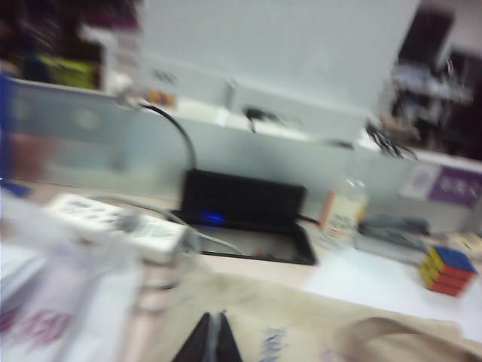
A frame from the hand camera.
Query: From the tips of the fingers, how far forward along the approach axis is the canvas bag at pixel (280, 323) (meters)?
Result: ~0.212 m.
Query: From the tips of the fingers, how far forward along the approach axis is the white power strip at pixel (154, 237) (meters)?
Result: ~0.319 m.
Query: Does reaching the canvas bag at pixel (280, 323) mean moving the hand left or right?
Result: Right.
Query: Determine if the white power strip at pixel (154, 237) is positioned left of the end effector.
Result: Yes.
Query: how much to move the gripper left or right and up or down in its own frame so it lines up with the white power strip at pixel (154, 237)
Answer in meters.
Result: 0.125 m left and 0.223 m down.
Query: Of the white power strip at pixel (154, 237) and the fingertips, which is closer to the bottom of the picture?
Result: The fingertips.
